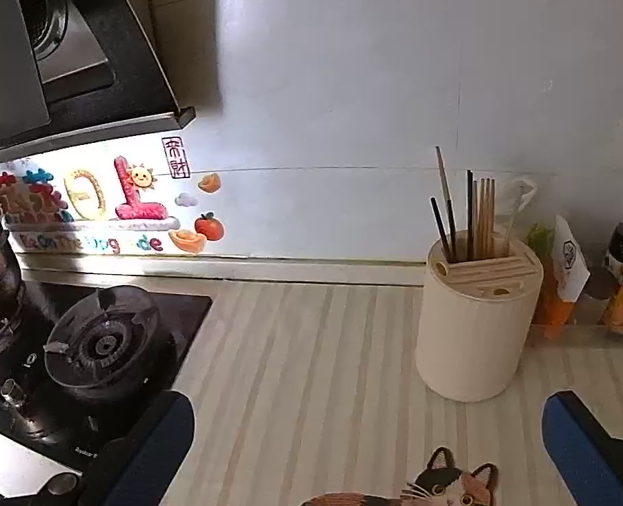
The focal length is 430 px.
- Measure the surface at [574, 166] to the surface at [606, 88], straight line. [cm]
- That's roughly 13.0 cm.
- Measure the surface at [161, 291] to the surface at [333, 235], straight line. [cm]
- That's roughly 35.1 cm.
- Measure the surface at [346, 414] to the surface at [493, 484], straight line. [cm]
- That's roughly 21.4 cm.
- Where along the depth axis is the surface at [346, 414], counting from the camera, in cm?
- About 53.2 cm from the camera.
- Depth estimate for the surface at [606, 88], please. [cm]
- Its depth is about 44.1 cm.
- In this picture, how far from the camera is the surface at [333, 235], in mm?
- It's roughly 694 mm from the lens.
